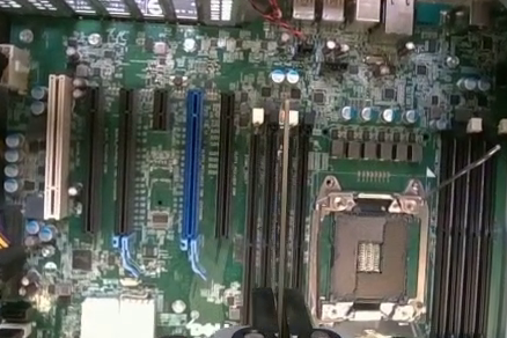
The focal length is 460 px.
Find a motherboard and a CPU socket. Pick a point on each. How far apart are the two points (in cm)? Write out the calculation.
Motherboard: pixel (152, 215), depth ≈ 28.5 cm
CPU socket: pixel (369, 255), depth ≈ 29.3 cm
Offset across the image ≈ 14.1 cm
Depth offset = 29.3 - 28.5 = 0.8 cm
Total distance = √(offset across the image² + depth offset²) = √(14.1² + 0.8²) = 14.1 cm
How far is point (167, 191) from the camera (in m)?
0.285
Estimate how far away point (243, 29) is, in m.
0.286
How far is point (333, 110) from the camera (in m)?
0.290
